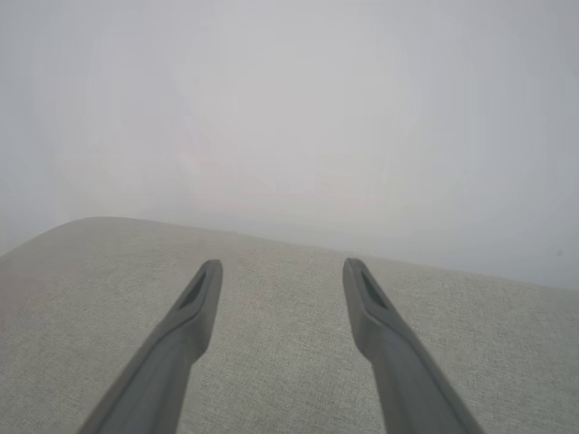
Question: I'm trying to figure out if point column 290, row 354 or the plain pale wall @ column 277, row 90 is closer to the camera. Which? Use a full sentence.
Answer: Depth-wise, of point column 290, row 354 and the plain pale wall @ column 277, row 90, the nearer is point column 290, row 354.

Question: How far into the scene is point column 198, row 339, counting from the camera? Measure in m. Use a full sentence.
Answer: Point column 198, row 339 sits 0.086 metres from the camera.

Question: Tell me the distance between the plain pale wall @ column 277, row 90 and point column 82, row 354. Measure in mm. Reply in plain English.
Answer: Straight-line distance, the plain pale wall @ column 277, row 90 to point column 82, row 354: 426 millimetres.

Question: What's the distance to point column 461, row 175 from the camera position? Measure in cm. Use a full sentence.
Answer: Along the camera's viewing axis, point column 461, row 175 is 44.9 centimetres out.

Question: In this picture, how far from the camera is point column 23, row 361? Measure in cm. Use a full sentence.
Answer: Point column 23, row 361 lies at roughly 27.8 centimetres from the camera.

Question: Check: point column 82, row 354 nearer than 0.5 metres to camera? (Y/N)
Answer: Y

